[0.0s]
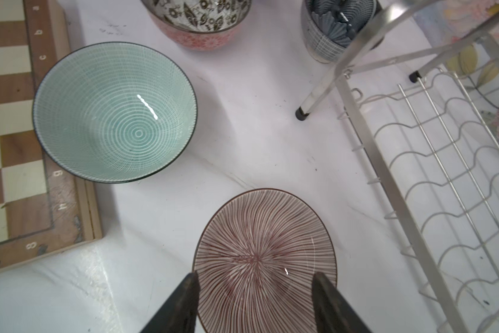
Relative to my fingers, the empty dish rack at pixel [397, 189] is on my right.
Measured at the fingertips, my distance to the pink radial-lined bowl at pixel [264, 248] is 11.1cm.
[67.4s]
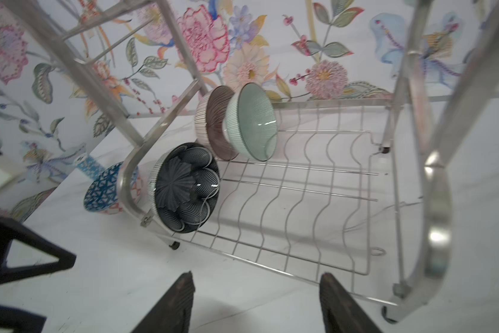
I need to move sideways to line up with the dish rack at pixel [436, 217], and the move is 11.7cm to the right.
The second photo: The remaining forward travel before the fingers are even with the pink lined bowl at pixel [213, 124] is 24.4cm.
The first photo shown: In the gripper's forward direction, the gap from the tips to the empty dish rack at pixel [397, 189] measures 7.6cm.
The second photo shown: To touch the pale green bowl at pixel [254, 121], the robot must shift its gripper 0.5cm to the right, 0.1cm up and 28.6cm forward.
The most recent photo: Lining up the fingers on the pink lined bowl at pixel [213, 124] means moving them 5.7cm to the left and 0.7cm up.
